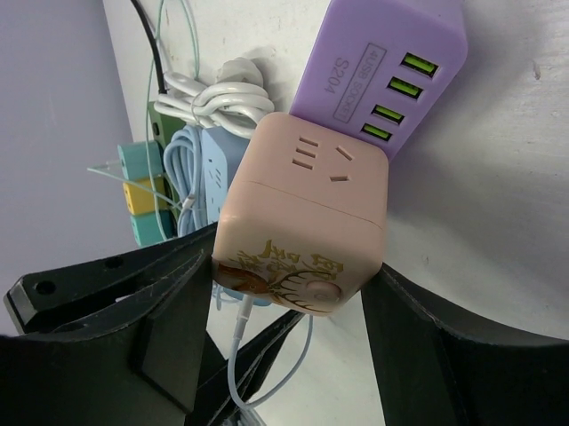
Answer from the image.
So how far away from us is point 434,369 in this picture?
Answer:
0.074 meters.
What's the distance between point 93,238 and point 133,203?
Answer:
0.368 meters.
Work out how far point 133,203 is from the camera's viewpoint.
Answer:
0.423 meters.
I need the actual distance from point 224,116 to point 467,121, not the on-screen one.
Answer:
0.159 meters.
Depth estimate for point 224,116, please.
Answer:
0.245 meters.
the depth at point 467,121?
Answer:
0.145 meters.
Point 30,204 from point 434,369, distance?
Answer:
0.766 meters.
